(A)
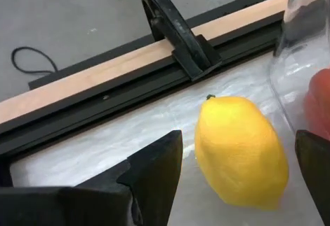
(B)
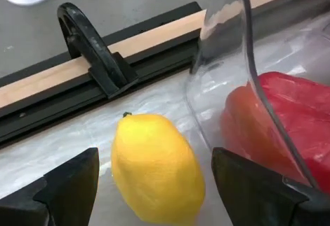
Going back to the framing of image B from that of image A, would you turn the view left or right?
Right
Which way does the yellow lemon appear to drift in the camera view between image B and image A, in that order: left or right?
Right
